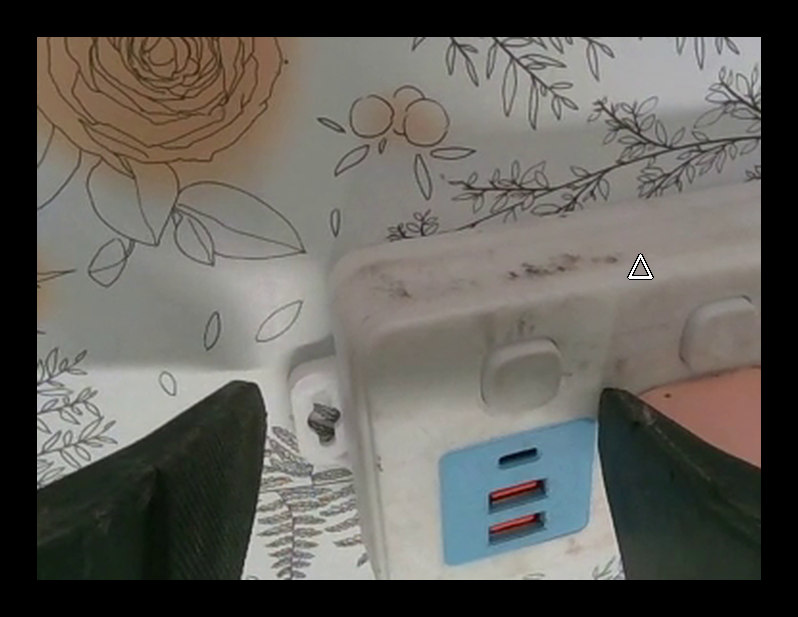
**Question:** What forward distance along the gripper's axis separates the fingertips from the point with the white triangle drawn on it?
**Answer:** Approx. 1.4 cm.

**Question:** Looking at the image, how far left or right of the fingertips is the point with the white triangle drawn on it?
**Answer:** Approximately 3.9 cm to the right.

